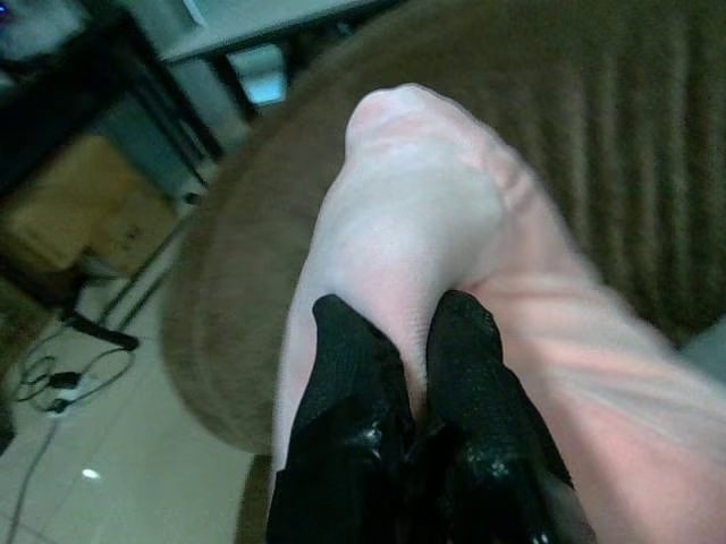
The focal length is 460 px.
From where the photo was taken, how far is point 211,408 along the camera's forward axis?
483 millimetres

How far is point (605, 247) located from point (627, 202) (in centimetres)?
4.7

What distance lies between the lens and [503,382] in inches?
2.55

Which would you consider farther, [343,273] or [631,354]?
[631,354]

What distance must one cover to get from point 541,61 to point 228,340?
1.301 ft

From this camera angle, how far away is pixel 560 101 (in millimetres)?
406

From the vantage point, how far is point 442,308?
0.250ft

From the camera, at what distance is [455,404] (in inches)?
2.50

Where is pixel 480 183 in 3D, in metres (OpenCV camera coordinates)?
(0.033, -0.024, 0.134)

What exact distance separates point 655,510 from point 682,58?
391mm

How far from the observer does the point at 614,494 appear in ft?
0.306

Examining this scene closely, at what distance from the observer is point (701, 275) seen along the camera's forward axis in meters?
0.408

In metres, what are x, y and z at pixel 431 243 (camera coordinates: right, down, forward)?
(0.013, -0.004, 0.087)

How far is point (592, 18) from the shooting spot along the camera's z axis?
386 millimetres

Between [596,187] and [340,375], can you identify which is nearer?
[340,375]

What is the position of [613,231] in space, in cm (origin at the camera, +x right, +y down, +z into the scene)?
(22.8, -3.2, 42.4)

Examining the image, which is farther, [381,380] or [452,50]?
[452,50]

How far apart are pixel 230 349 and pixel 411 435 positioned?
44.0cm

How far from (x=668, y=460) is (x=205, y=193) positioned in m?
0.486

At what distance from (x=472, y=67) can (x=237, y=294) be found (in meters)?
0.317

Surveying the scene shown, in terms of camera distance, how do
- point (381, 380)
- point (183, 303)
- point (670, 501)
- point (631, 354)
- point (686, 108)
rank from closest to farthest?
point (381, 380) < point (670, 501) < point (631, 354) < point (686, 108) < point (183, 303)

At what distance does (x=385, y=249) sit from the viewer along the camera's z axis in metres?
0.083

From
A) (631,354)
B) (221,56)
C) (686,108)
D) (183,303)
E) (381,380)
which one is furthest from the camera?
(221,56)
